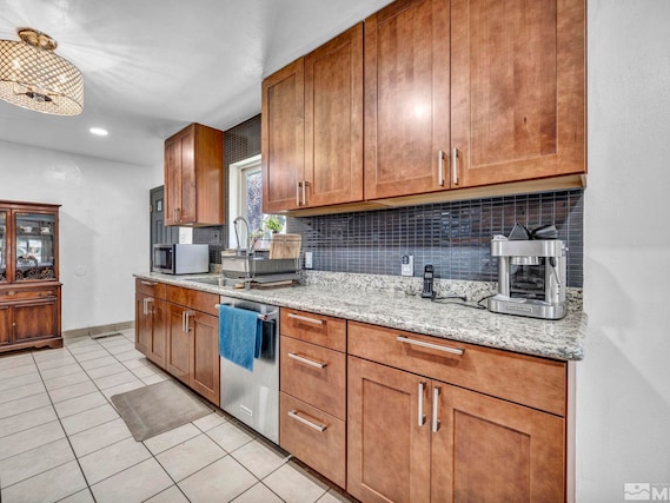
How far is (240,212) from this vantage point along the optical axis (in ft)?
11.1

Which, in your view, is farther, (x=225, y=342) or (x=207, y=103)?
(x=207, y=103)

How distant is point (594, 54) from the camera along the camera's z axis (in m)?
1.36

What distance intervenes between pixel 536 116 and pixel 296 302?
52.1 inches

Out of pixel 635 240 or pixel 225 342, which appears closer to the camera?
pixel 635 240

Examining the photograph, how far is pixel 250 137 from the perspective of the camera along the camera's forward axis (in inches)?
122

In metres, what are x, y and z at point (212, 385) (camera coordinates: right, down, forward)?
(-0.90, 0.98, 2.24)

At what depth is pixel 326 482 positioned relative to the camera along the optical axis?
5.29 feet

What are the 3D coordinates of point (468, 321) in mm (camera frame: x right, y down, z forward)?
(509, 269, 1238)

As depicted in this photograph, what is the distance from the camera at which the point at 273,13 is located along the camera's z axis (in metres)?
1.71

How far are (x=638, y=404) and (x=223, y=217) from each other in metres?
3.37

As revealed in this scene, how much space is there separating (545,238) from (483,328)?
524mm

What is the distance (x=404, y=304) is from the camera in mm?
1612

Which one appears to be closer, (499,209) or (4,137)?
(499,209)

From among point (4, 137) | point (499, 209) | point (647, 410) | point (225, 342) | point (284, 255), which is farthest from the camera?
point (4, 137)

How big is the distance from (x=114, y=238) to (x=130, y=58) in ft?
10.8

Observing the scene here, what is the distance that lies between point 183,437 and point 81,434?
68cm

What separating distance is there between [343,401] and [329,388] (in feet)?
0.30

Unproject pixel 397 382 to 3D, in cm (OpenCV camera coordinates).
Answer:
(24, 52, 127)

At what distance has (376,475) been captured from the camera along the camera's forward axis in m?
1.34

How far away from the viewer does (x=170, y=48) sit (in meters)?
1.98

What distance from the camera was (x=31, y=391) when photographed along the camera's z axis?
99.4 inches

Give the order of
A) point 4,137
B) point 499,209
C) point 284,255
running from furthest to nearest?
point 4,137
point 284,255
point 499,209
